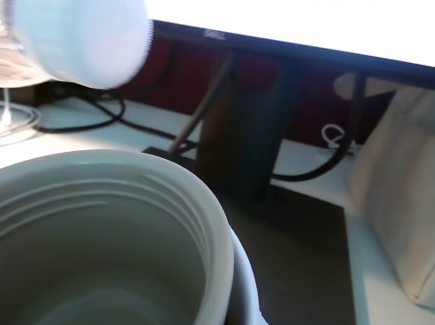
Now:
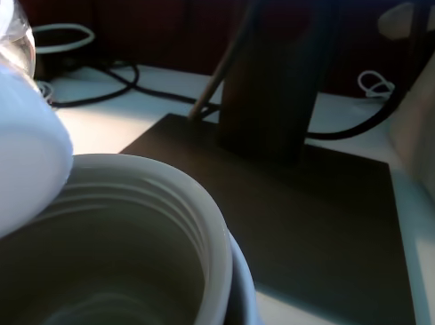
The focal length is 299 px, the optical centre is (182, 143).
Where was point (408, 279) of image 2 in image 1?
[353, 309]
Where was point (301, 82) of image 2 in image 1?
[268, 128]
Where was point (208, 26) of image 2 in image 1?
[192, 71]
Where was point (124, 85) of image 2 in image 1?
[110, 117]
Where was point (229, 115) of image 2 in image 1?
[206, 152]
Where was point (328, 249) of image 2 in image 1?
[285, 279]
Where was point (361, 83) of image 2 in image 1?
[325, 134]
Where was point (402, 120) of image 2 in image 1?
[357, 169]
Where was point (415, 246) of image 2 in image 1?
[363, 282]
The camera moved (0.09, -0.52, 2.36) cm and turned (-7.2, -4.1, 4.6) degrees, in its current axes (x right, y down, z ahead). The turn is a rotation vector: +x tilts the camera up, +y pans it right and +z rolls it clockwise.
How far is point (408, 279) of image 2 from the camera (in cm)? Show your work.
In image 1: (353, 309)
Lens distortion: too large to triangulate
Estimated depth ≈ 16.7 cm
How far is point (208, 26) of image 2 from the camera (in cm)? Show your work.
In image 1: (192, 71)
Lens distortion: small
Without the rotation = (192, 71) rotated by (7.2, 4.1, -4.6) degrees = (207, 28)
Parallax in y = 28 − 26 = 2 px, too small to triangulate
Estimated depth ≈ 43.7 cm
